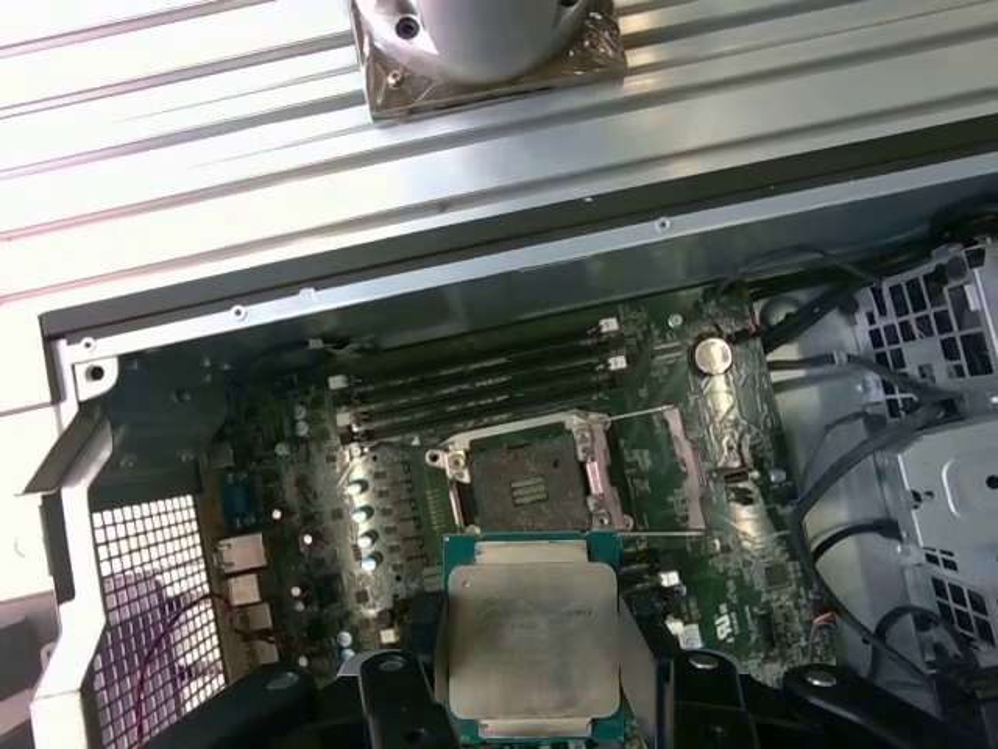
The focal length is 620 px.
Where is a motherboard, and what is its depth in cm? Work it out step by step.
Pixel: (626, 420)
Edge pixels: (217, 559), (791, 479)
Span in the image = sqrt((791 - 217)^2 + (559 - 479)^2) = 580 px
Physical span ≈ 30.3 cm
Depth = focal length * physical span / span in the image = 620 * 30.3 / 580 = 32.4 cm
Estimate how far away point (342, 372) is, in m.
0.337
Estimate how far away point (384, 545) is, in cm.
33.5
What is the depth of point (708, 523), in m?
0.333
